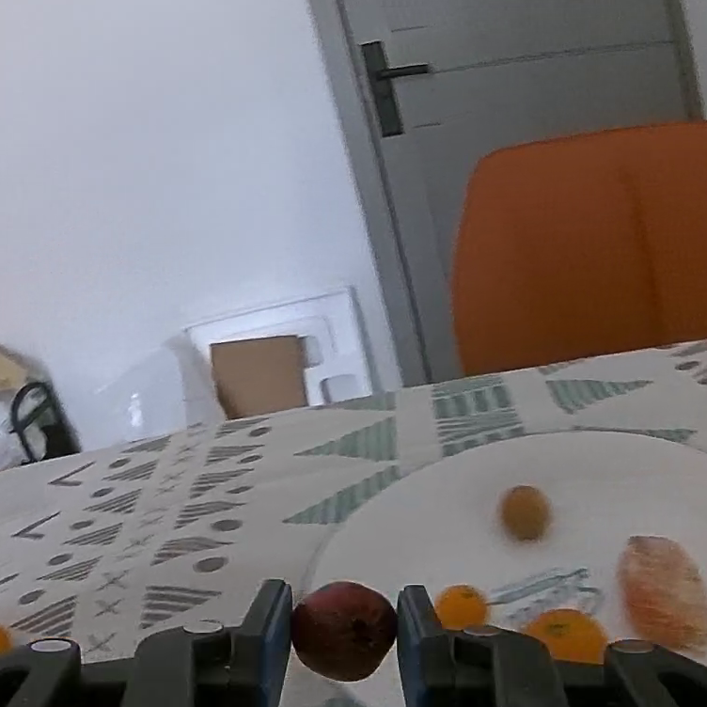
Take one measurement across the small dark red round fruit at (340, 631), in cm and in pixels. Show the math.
True size ≈ 1.9 cm
Opposite edges: (319, 674), (363, 585)
Apparent size = √((363 - 319)² + (674 - 585)²) = 99 px
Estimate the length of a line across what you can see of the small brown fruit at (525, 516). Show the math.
True size ≈ 2.9 cm
Opposite edges: (525, 485), (525, 542)
Apparent size = 542 - 485 = 57 px
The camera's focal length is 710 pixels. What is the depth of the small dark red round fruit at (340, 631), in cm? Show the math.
Depth = focal length × true size / apparent size = 710 × 1.9 / 99 = 13.6 cm
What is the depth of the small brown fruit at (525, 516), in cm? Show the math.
Depth = focal length × true size / apparent size = 710 × 2.9 / 57 = 36.1 cm
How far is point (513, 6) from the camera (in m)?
1.414
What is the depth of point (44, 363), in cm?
195.6
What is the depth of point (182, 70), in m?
1.567
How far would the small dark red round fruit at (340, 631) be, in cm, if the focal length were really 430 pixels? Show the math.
Depth = focal length × true size / apparent size = 430 × 1.9 / 99 = 8.3 cm
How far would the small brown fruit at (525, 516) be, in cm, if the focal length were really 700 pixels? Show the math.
Depth = focal length × true size / apparent size = 700 × 2.9 / 57 = 35.6 cm
